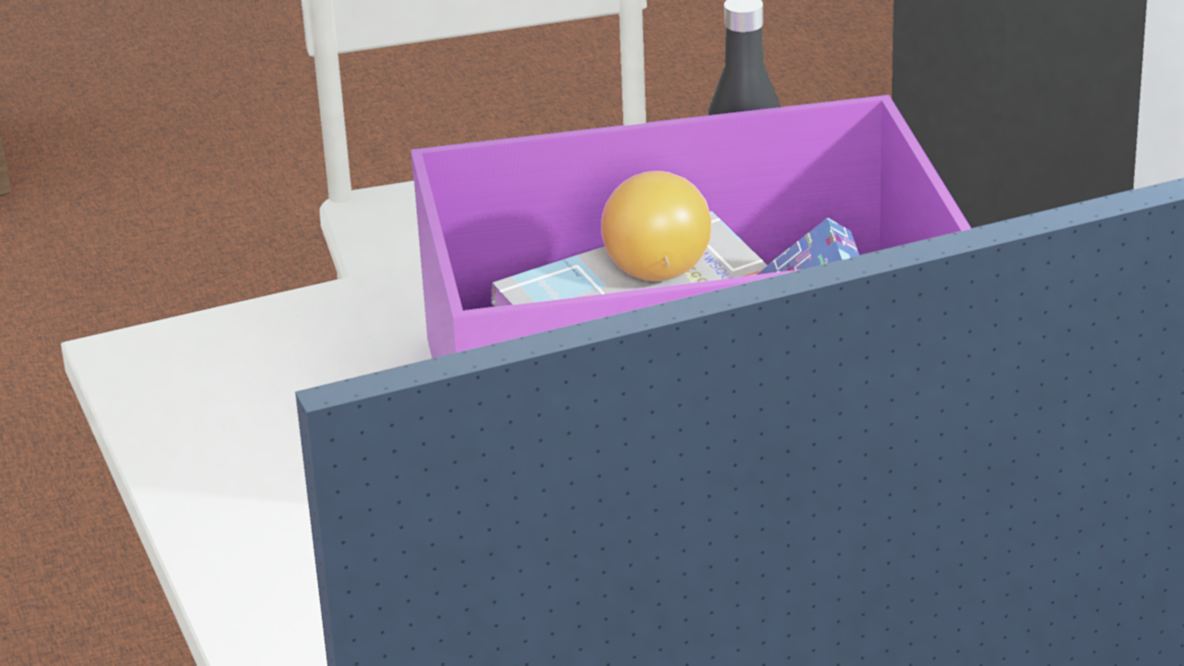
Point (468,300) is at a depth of 2.13 metres.
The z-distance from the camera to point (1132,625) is 1.50 metres.
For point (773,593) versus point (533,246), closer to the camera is point (773,593).
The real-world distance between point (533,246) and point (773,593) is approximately 0.77 metres.
